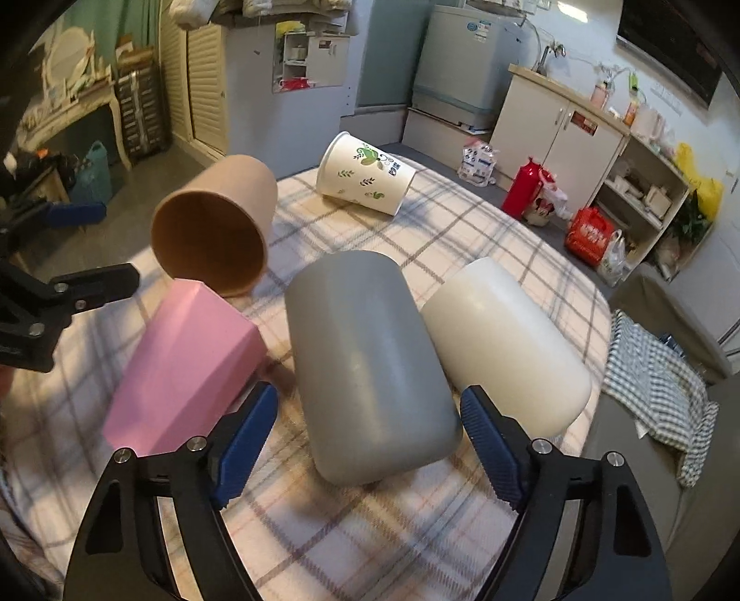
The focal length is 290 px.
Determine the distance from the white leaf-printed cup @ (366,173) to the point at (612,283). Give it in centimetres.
162.3
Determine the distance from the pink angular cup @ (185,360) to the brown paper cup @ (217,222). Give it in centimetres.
15.9
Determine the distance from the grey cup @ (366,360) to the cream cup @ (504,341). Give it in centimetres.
7.0
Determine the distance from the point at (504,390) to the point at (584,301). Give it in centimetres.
21.8
